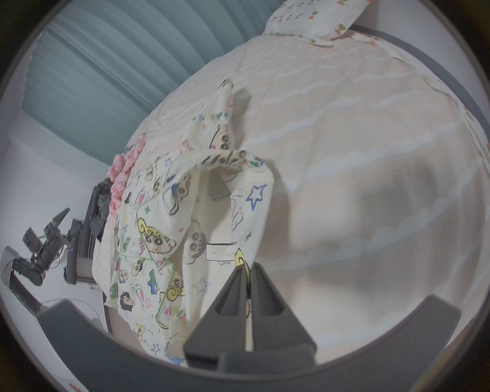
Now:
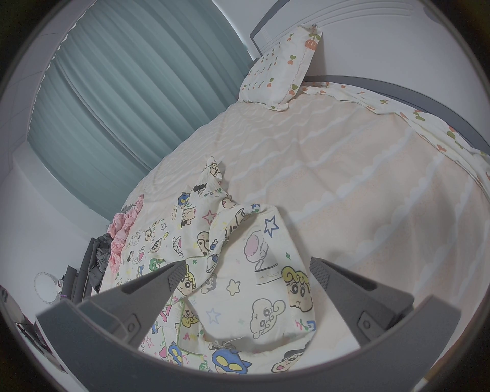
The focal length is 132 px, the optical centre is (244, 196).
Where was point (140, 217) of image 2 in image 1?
[142, 156]
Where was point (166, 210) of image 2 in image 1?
[171, 143]
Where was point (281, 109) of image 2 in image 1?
[323, 44]
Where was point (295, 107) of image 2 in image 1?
[341, 46]
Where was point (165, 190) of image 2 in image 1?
[171, 123]
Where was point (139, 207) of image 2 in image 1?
[140, 146]
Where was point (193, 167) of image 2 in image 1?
[206, 96]
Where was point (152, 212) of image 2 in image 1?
[155, 148]
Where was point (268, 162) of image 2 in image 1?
[316, 90]
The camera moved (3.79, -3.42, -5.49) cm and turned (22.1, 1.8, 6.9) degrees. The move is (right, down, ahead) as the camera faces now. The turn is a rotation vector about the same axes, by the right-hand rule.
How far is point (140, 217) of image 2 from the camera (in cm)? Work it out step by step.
Match in image 1: (142, 156)
Lens distortion: too large to triangulate
Depth ~ 51.1 cm
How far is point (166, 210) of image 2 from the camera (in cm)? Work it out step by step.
Match in image 1: (171, 143)
Lens distortion: too large to triangulate
Depth ~ 37.4 cm
